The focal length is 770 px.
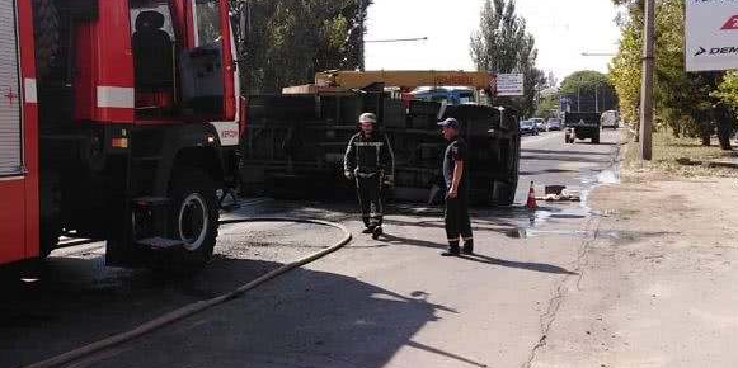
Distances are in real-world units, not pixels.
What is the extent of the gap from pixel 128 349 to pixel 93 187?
5.78 ft

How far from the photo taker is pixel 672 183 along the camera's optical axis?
770 inches

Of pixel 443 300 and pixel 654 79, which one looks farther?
pixel 654 79

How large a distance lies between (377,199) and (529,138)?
5447 centimetres

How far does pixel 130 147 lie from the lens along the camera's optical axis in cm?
665

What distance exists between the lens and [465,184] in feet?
30.9

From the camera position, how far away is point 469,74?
25706 millimetres

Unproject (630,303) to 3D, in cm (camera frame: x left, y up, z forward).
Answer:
(-227, -104, 695)

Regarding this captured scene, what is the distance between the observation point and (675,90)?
101ft

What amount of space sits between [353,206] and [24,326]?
8.90 metres

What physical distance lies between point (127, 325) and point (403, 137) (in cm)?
901

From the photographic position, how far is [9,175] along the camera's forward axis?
17.4 ft

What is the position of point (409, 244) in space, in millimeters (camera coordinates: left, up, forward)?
(-520, -782, 10084)

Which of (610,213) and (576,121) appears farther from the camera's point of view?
(576,121)

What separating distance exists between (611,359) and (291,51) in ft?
59.5

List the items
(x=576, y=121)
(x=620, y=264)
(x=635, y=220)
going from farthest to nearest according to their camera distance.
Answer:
(x=576, y=121), (x=635, y=220), (x=620, y=264)

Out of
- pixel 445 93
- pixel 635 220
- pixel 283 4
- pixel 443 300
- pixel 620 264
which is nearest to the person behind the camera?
pixel 443 300

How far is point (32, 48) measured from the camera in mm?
5462

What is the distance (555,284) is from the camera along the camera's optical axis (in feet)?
25.3

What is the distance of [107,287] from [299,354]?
9.18ft

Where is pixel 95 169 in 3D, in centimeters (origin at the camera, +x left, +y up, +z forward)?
(233, 12, 637)

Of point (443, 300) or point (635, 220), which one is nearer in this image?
point (443, 300)

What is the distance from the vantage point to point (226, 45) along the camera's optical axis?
8.02 metres
